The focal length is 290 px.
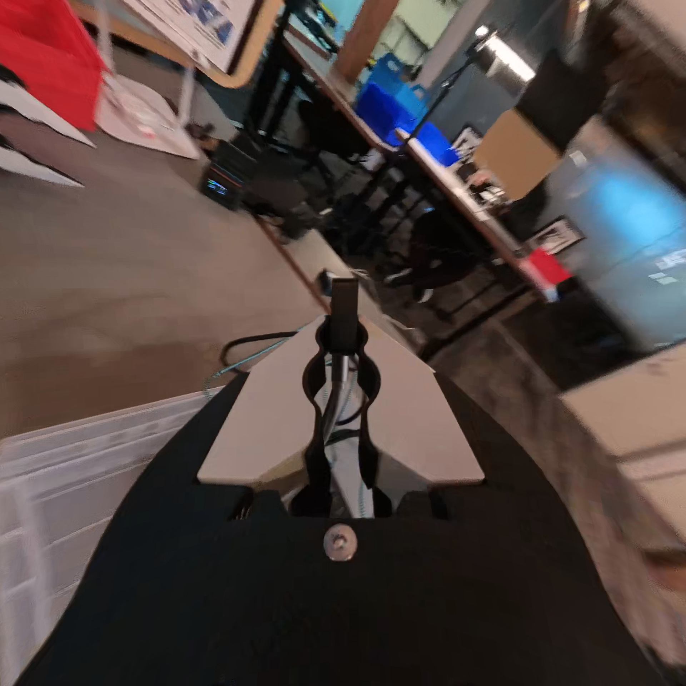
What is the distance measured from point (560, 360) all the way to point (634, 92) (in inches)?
101.00

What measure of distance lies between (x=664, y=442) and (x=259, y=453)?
15.481 ft

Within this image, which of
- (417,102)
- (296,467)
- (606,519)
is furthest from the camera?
(606,519)

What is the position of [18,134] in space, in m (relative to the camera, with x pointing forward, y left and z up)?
(0.395, 0.445, 0.285)

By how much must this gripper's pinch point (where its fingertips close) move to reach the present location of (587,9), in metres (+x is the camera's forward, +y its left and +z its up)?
(2.386, -2.155, 2.927)

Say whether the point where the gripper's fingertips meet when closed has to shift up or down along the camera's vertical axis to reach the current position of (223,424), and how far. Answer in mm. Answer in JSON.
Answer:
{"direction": "down", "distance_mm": 35}

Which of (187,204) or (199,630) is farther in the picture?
(187,204)

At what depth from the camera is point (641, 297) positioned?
2.856m

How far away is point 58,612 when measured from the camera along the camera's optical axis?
0.683 ft

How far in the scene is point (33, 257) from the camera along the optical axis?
1.063 feet

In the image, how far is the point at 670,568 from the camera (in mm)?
2216

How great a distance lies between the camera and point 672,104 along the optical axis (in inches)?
95.77

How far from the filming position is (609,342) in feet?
10.198

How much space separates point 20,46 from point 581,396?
4496mm

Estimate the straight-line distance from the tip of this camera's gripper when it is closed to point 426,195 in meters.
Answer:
1.717

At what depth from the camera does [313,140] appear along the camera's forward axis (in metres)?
2.513

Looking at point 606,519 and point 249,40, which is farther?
point 606,519

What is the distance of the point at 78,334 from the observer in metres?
0.310

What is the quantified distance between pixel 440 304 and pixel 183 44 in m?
2.731

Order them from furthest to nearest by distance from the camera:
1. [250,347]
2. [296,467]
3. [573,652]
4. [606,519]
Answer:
[606,519], [250,347], [296,467], [573,652]

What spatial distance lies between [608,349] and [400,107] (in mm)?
3262

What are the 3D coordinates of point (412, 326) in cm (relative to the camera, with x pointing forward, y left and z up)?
(232.1, -56.3, 13.7)

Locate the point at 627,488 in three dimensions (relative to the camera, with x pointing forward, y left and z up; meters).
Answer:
(3.107, -3.072, -1.572)

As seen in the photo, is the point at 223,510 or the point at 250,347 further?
the point at 250,347

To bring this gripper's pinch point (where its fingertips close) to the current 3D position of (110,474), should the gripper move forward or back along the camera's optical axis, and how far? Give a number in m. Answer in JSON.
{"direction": "forward", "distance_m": 0.110}

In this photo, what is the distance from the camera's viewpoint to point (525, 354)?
11.795ft

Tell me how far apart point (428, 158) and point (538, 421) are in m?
2.497
